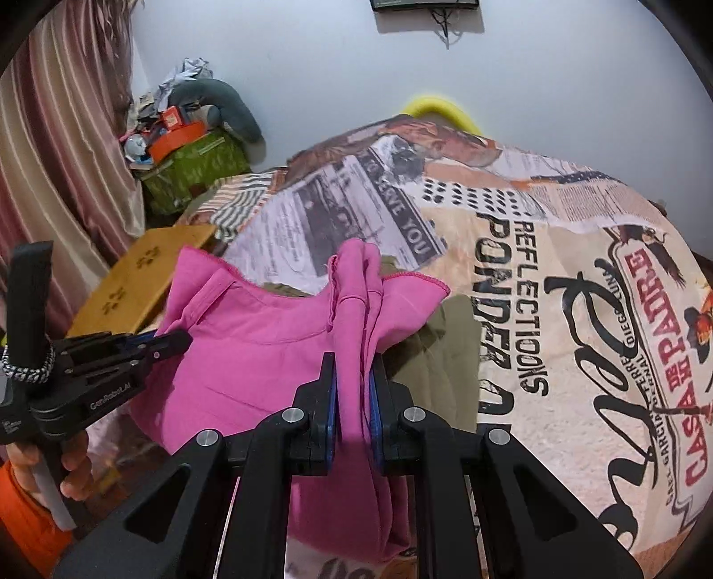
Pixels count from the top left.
[INFO] lens-to-pink pants located at [268, 352] distance: 171 millimetres.
[INFO] depth to pixel [394, 254]: 292 millimetres.
[INFO] cluttered green box pixel: [196, 173]
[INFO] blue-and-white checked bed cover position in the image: Not in this picture.
[INFO] Euclidean distance the newspaper-print cover located at [557, 267] to pixel [129, 205]: 1678 millimetres.
[INFO] 3D dist pixel [206, 406] to pixel [233, 296]: 98 millimetres.
